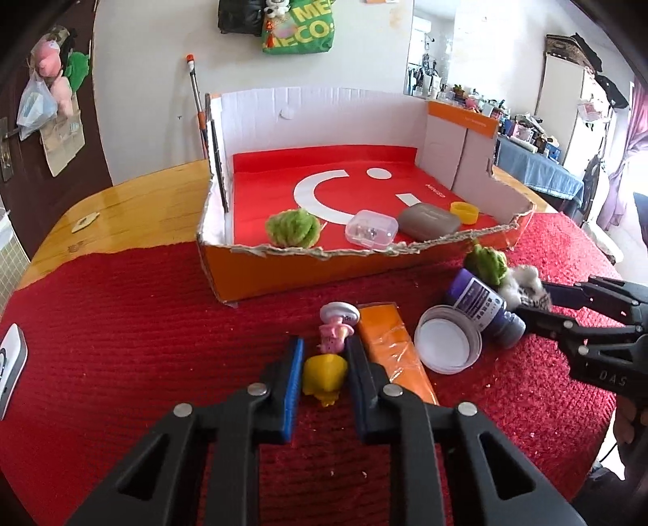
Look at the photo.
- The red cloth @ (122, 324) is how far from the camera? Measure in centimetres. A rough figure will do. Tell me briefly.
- The estimated depth of the red cloth @ (122, 324) from the camera is 12 cm.
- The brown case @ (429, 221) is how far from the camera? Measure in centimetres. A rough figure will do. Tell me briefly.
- The estimated depth of the brown case @ (429, 221) from the camera is 17 cm.
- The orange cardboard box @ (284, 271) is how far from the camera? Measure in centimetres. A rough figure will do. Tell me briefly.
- The estimated depth of the orange cardboard box @ (284, 271) from the camera is 13 cm.
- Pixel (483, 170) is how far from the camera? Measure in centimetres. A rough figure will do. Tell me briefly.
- The estimated depth of pixel (483, 170) from the camera is 22 cm.
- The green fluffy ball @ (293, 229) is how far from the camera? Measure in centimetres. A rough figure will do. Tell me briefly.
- The estimated depth of the green fluffy ball @ (293, 229) from the camera is 15 cm.
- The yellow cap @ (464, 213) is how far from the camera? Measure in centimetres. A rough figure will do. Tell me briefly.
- The estimated depth of the yellow cap @ (464, 213) from the camera is 20 cm.
